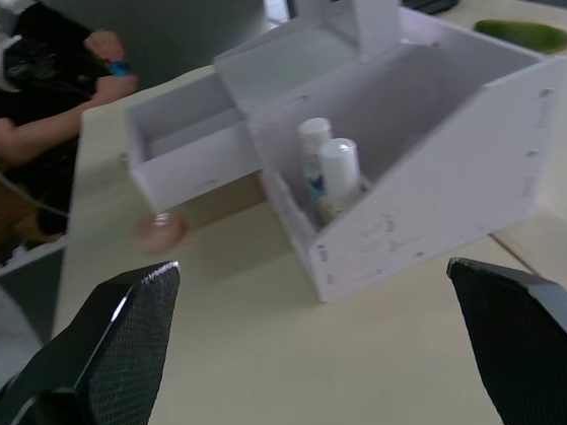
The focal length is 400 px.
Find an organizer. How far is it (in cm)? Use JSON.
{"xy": [453, 116], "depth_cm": 24.6}
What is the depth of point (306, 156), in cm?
31.2
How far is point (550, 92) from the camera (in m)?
0.260
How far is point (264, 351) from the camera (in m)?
0.303
